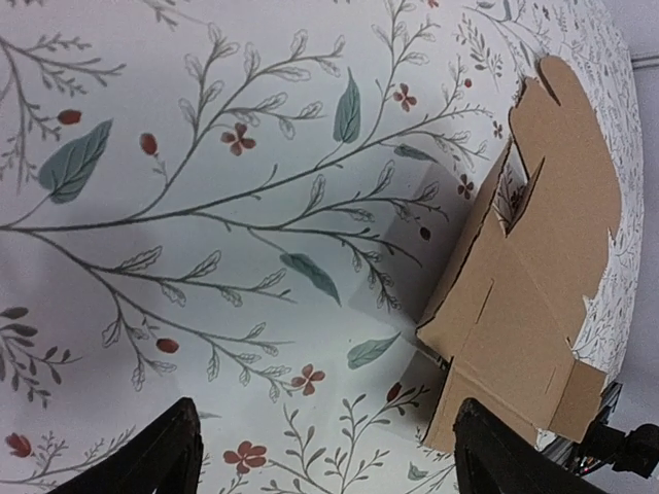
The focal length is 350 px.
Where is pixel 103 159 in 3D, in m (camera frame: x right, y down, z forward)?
(-0.075, -0.028, 0.100)

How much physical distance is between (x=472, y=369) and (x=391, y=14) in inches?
8.29

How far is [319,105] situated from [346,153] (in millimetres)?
24

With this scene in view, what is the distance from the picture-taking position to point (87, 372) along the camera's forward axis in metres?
0.100

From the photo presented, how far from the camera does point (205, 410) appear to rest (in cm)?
12.3

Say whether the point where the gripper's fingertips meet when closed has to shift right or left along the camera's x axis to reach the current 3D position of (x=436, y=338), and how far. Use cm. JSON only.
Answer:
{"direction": "right", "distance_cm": 5.5}

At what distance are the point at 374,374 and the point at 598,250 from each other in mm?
339

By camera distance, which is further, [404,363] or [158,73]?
[404,363]

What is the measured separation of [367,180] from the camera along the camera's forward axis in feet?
0.501

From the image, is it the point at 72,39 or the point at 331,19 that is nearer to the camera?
the point at 72,39

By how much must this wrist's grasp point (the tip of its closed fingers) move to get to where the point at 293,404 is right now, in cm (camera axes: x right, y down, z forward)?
(-1.5, 1.9, 5.0)

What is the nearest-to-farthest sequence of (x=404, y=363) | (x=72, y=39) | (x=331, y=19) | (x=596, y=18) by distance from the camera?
(x=72, y=39) → (x=331, y=19) → (x=404, y=363) → (x=596, y=18)

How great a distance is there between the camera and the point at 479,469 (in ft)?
0.254

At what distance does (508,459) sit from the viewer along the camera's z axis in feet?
0.203

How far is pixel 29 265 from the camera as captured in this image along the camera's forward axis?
0.290 feet

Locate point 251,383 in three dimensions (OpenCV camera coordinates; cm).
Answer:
(-3.0, 5.8, 13.2)

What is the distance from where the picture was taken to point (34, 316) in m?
0.090

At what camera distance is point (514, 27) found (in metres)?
0.216

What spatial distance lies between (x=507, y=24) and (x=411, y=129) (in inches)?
6.14

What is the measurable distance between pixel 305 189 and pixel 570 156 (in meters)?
0.273

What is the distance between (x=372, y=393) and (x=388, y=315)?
0.136ft

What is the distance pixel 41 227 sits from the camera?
90mm

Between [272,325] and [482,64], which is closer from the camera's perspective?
[272,325]

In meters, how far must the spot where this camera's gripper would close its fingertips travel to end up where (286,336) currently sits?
0.051

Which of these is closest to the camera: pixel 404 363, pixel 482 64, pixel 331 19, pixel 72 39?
pixel 72 39

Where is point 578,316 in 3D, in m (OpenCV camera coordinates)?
(0.269, 0.081, 0.304)

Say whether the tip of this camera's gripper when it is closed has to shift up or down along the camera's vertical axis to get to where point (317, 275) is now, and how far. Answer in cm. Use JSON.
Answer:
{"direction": "up", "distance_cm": 3.9}
